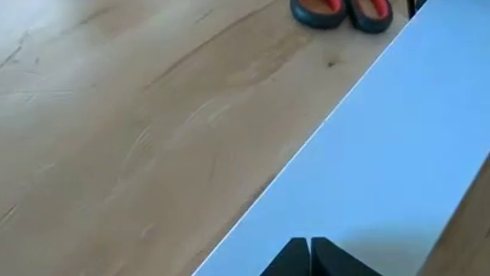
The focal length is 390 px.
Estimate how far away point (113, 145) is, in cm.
19.5
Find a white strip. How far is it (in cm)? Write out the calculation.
Pixel: (368, 190)
Edges: (330, 116), (450, 218)
Apparent span = √((450 - 330)² + (218 - 116)²) = 157 px
Real span ≈ 4.8 cm
Distance = focal length · real span / apparent span = 390 · 4.8 / 157 = 11.9 cm
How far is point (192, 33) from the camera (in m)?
0.25
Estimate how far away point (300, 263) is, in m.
0.09
